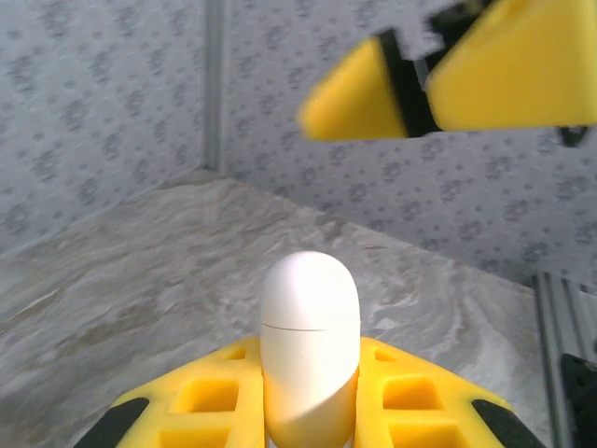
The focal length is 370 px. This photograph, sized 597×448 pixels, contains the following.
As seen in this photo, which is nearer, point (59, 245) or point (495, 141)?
point (59, 245)

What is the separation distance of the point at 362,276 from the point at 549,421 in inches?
11.39

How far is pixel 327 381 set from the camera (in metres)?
0.068

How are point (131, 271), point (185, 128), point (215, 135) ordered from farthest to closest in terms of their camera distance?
point (215, 135)
point (185, 128)
point (131, 271)

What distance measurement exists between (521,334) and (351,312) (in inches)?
21.98

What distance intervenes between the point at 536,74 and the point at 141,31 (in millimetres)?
683

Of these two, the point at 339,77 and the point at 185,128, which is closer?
the point at 339,77

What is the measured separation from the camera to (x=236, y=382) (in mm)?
69

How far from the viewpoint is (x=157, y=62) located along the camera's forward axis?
66.1 cm

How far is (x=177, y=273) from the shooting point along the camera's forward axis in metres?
0.527

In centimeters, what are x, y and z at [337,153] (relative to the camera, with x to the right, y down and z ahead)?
(7.0, -14.6, 75.3)

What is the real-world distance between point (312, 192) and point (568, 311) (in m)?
0.512

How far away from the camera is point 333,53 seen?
2.213 feet

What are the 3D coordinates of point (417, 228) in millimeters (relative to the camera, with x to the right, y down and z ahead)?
(232, 7, 742)

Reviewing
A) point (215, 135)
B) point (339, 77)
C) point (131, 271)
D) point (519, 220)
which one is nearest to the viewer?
point (339, 77)

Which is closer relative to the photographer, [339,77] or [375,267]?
[339,77]

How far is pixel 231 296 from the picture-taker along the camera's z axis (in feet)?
1.655

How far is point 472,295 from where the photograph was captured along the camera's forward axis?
579 millimetres

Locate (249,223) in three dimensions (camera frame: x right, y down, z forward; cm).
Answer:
(-9.7, -0.2, 66.7)

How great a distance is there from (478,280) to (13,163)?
72.7 cm

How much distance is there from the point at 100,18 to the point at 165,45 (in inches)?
5.37

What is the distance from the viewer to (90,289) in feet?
1.563

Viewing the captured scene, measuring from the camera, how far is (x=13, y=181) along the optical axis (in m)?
0.506
